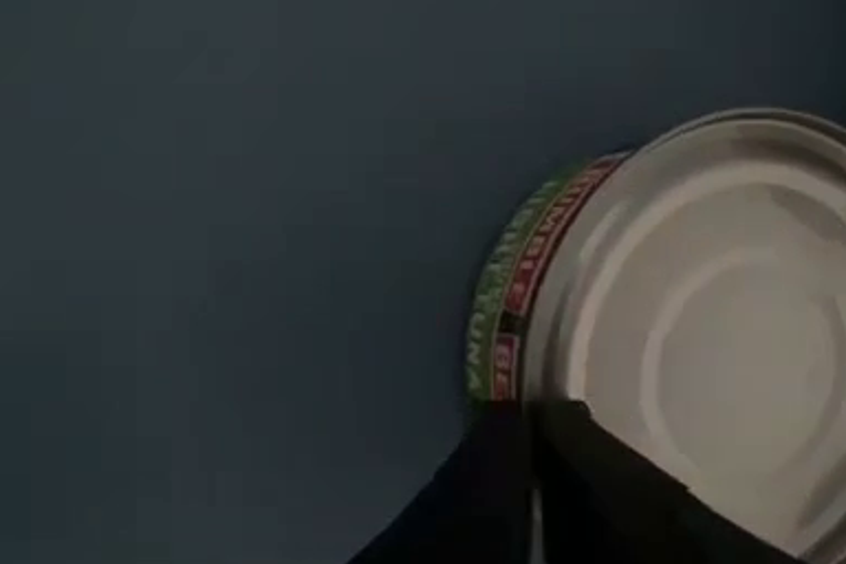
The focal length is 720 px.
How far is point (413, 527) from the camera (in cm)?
6.6
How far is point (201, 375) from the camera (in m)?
0.12
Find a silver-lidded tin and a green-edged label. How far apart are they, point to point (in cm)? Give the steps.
Silver-lidded tin: pixel (714, 291), depth ≈ 11.6 cm
Green-edged label: pixel (529, 239), depth ≈ 11.4 cm
Gap in the image plane ≈ 3.1 cm
Depth gap = 11.6 − 11.4 = 0.2 cm
Distance = √(gap in the image plane² + depth gap²) = √(3.1² + 0.2²) = 3.1 cm
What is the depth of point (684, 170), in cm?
10.9
